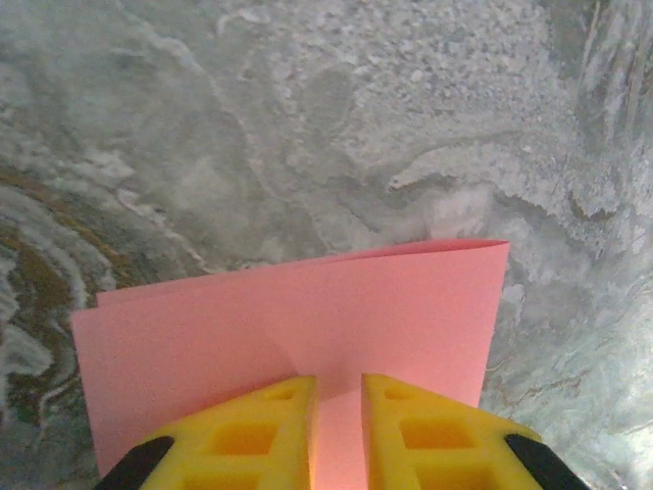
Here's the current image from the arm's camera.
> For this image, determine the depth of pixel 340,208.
85 millimeters.
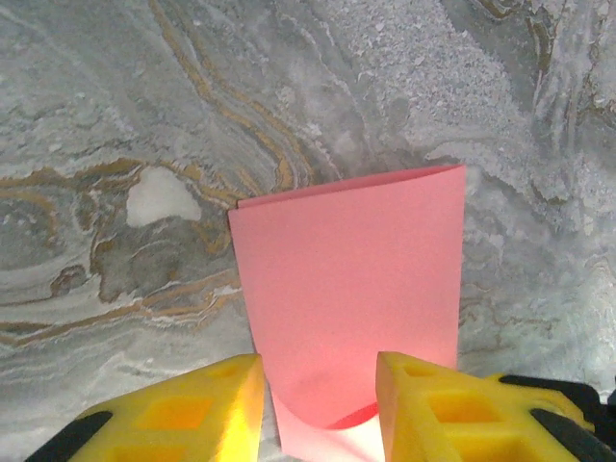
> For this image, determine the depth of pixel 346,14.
135 millimeters.
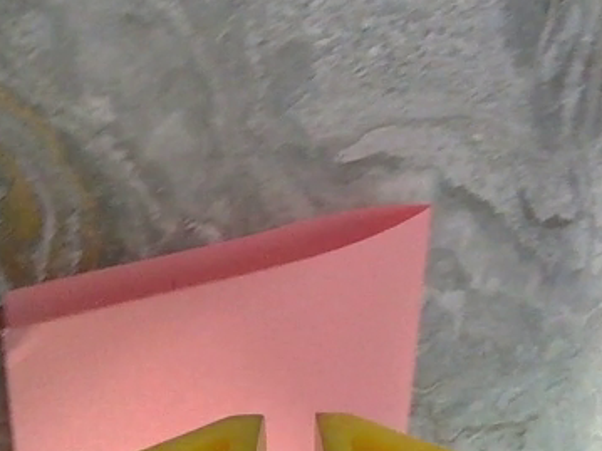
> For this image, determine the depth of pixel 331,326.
153 millimeters.
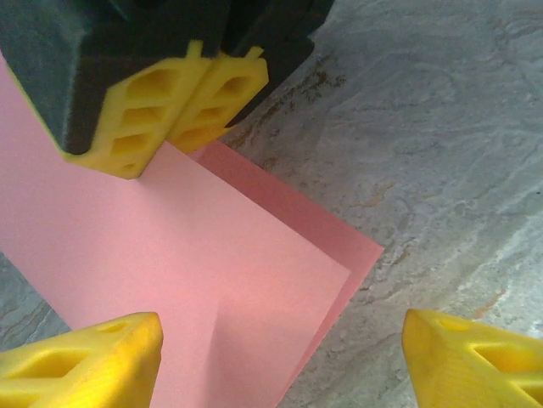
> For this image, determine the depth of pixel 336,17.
128 millimeters.
